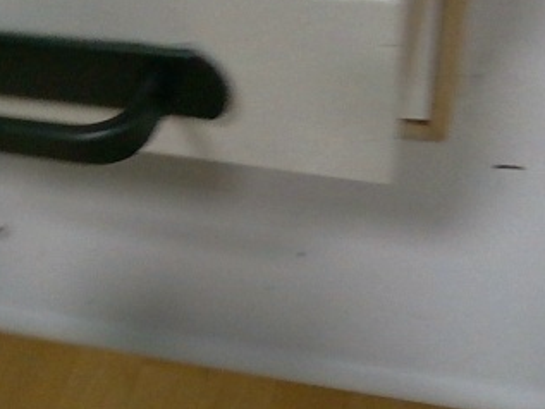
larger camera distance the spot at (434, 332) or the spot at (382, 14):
spot at (434, 332)
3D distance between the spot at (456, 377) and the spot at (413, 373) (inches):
0.8
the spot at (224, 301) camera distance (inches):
14.1
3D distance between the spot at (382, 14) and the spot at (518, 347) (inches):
8.0
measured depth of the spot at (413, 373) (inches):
12.7
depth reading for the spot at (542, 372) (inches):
12.5
